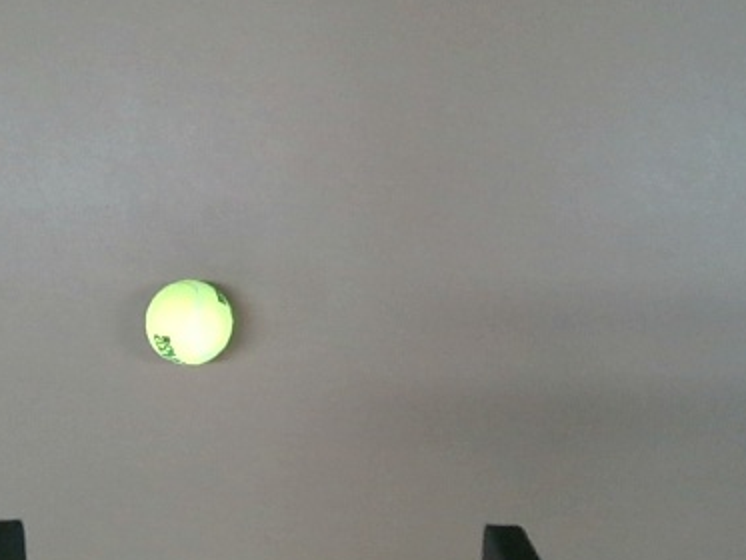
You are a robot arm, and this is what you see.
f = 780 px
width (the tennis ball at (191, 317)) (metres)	0.064
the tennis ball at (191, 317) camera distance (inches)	23.3
